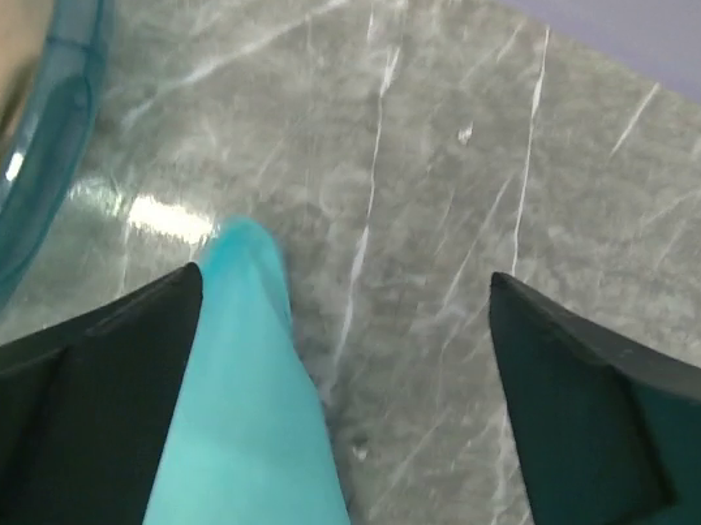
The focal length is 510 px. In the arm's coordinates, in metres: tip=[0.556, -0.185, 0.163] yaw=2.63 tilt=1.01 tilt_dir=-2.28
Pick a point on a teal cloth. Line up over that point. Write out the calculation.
Teal cloth: pixel (245, 461)
Going straight down, the gripper lands at: (282, 275)
Offset right in the image ≈ -0.018 m
Offset up in the image ≈ -0.097 m
Image right, in the arm's axes = (cos(yaw), sin(yaw)) = (cos(2.63), sin(2.63)) = (-0.872, 0.490)
Image up, in the arm's axes = (-sin(yaw), cos(yaw)) = (-0.490, -0.872)
Move = offset right × image right + offset up × image up = -0.018 × (-0.872, 0.490) + (-0.097) × (-0.490, -0.872) = (0.063, 0.076) m
Target = tip + move = (0.556, -0.185) + (0.063, 0.076) = (0.619, -0.109) m
Distance to move = √(0.063² + 0.076²) = 0.099 m
Lined up to begin with (within 0.02 m)? 0.099 ≥ 0.02, so no
